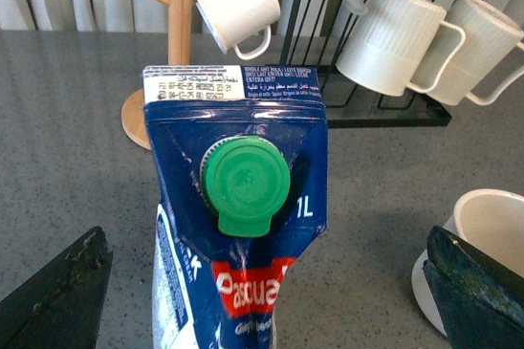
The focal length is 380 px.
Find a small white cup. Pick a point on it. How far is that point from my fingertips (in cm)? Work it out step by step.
Where the fingertips would meet: at (259, 232), depth ≈ 10.2 cm
Small white cup: at (389, 41), depth ≈ 39.0 cm
Forward = object depth - fingertip depth = 39.0 - 10.2 = 28.8 cm
Right of the fingertips ≈ 15.9 cm
Down from the fingertips ≈ -13.5 cm
Distance = sqrt(forward^2 + right^2 + down^2) = sqrt(28.8^2 + 15.9^2 + (-13.5)^2) = 35.6 cm
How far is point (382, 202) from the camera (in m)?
0.39
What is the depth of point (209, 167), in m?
0.13
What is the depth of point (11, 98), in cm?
45.0
